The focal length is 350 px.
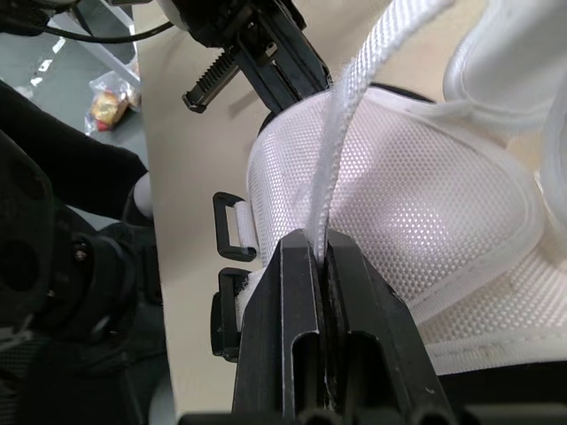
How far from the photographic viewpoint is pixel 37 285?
21.9 cm

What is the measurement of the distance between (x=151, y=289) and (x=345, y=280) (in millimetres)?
294

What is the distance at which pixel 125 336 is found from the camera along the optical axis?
1.010ft

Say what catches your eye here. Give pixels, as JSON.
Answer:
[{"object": "strap", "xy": [342, 134]}]

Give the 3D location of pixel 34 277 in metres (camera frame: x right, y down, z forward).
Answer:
(-0.158, 0.041, 0.218)

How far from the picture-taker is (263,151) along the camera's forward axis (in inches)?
5.62

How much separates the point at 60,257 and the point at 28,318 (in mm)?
55

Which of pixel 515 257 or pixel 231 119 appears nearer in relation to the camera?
pixel 515 257

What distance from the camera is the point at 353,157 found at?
0.385ft

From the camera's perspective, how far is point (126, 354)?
310 millimetres

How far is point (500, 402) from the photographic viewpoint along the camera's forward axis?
0.314ft

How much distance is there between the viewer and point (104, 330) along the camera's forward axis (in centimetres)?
29.8

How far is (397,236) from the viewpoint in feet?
0.331

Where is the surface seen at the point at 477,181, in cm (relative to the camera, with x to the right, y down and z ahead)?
(5.8, -1.0, 10.3)

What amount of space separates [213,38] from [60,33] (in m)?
0.214

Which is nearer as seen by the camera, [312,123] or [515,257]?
[515,257]

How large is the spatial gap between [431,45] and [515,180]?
11.2 cm
